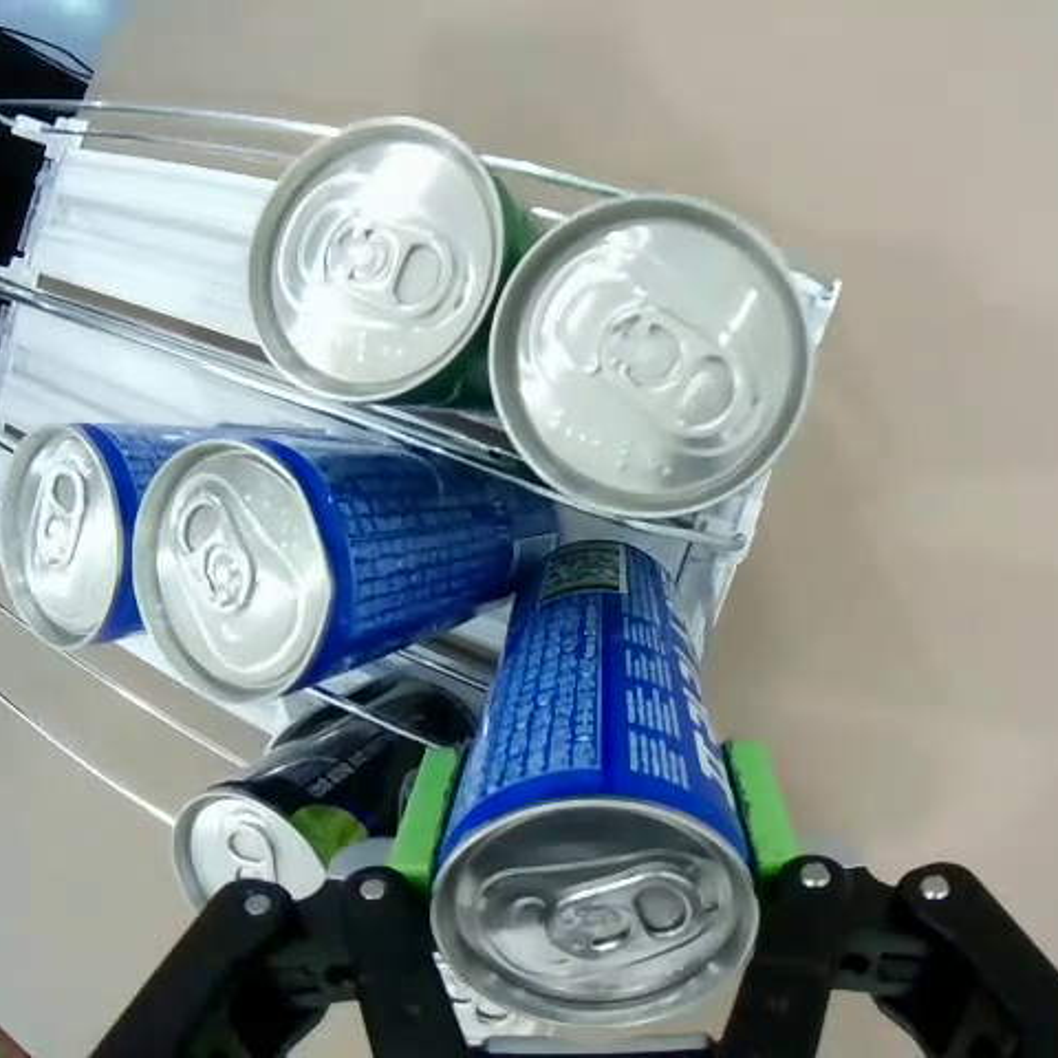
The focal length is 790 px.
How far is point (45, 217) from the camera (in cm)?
30.3
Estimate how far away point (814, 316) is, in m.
0.24
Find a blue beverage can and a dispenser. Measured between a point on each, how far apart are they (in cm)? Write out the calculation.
Blue beverage can: pixel (576, 682), depth ~ 13.2 cm
Dispenser: pixel (133, 212), depth ~ 29.2 cm
Offset in the image plane ~ 26.5 cm
Depth offset = 29.2 - 13.2 = 16.0 cm
Total distance = sqrt(offset in the image plane**2 + depth offset**2) = sqrt(26.5**2 + 16.0**2) = 31.0 cm
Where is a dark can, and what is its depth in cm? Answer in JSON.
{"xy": [254, 840], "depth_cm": 17.1}
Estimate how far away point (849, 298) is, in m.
0.25
